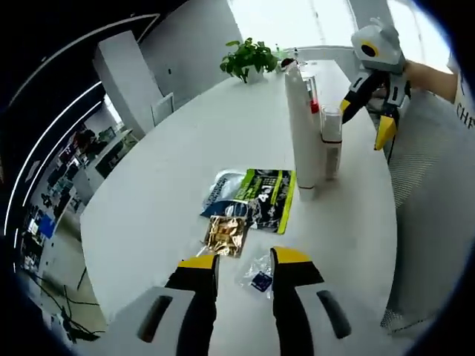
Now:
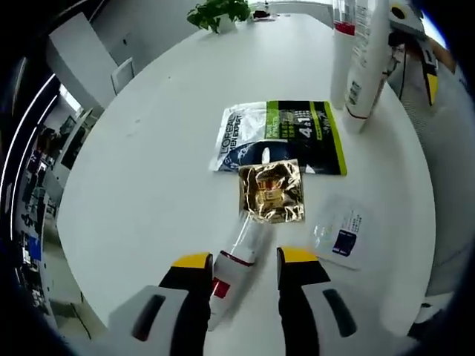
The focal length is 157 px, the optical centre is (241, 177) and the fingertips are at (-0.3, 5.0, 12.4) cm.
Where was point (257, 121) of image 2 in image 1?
[235, 184]
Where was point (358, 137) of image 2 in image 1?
[308, 203]
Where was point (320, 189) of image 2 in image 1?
[258, 240]
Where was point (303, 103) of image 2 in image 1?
[274, 172]
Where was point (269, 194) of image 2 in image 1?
[222, 236]
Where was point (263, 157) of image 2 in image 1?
[227, 212]
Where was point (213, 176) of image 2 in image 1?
[197, 218]
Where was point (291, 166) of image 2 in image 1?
[242, 221]
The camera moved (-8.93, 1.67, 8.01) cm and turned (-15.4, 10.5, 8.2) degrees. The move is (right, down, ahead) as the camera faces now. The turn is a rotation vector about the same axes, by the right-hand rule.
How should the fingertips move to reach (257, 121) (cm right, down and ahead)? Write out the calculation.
Match in image 1: (235, 184)
Lens distortion: small
With the camera's turn undone = (235, 184) rotated by (15.4, -10.5, -8.2) degrees = (203, 144)
Parallax in x = 203 - 257 = -54 px
Pixels from centre = 203 - 241 = -38 px
Depth = (focal length · move right - pixels from centre · move ahead) / parallax = (157 · (-8.93) - (-38) · 8.01) / (-54) = (-1402.01 - (-304.38)) / (-54) = -1097.63 / (-54) = 20.3 cm
Right of the camera ≈ 2.3 cm
Down from the camera ≈ -7.7 cm
From the fingertips = (right, down, depth) - fingertips = (2.3, -7.7, 20.3) - (-0.3, 5.0, 12.4) = (2.6, -12.7, 7.9) cm
Would the fingertips close on that exact spot? no
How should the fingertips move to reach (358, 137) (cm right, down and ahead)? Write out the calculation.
Match in image 1: (308, 203)
Lens distortion: too large to triangulate
Depth by eye ≈ 15.7 cm
Right of the camera ≈ 15.1 cm
Down from the camera ≈ -5.2 cm
From the fingertips = (right, down, depth) - fingertips = (15.1, -5.2, 15.7) - (-0.3, 5.0, 12.4) = (15.4, -10.2, 3.3) cm
Would the fingertips close on that exact spot? no
